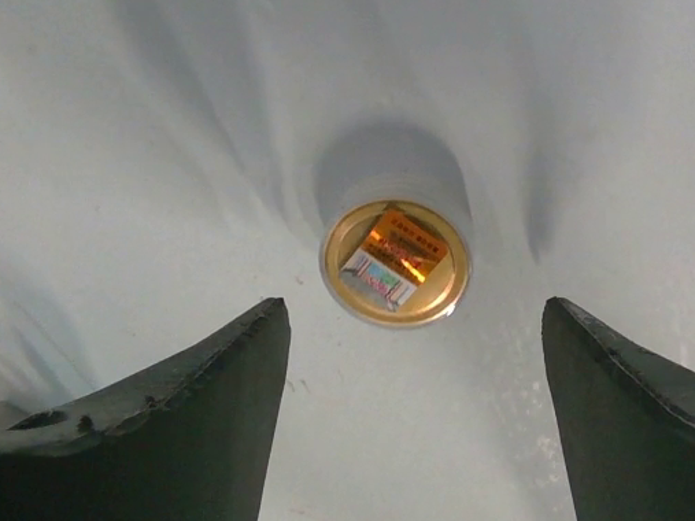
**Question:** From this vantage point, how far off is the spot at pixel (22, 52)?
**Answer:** It's 15.7 centimeters away.

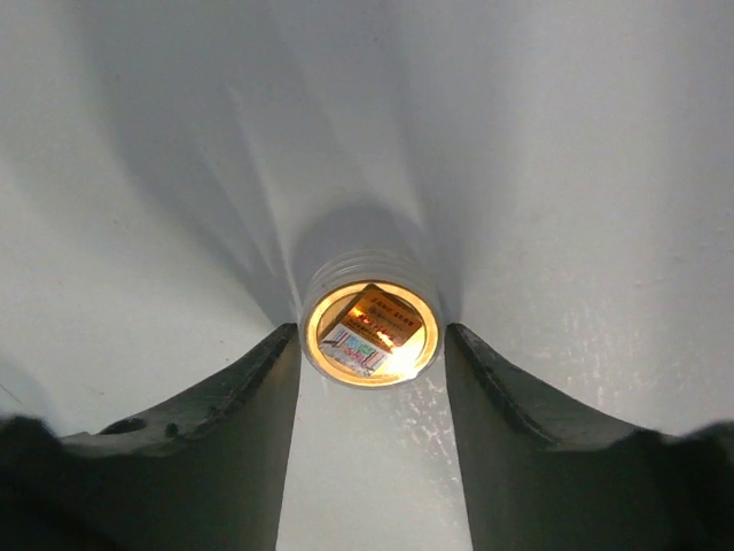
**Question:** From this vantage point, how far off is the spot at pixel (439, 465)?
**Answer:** It's 18.4 centimeters away.

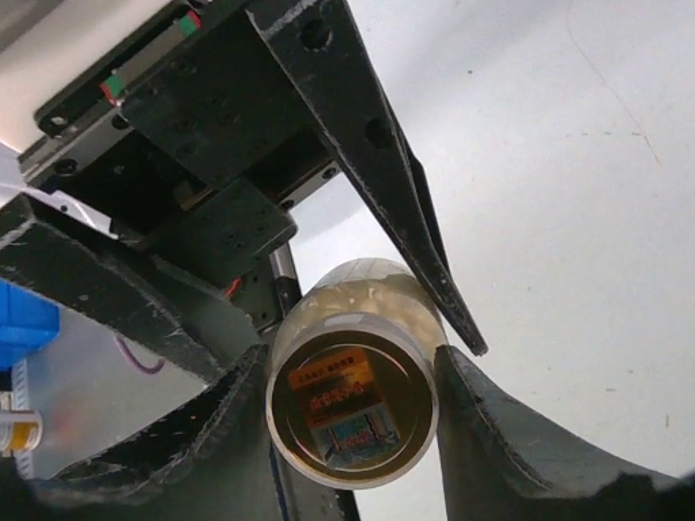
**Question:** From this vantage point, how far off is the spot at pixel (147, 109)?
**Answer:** It's 14.6 centimeters away.

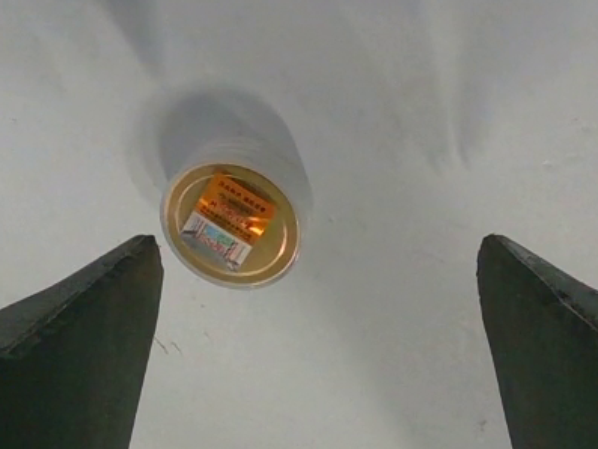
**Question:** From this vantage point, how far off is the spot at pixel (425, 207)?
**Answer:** It's 17.1 centimeters away.

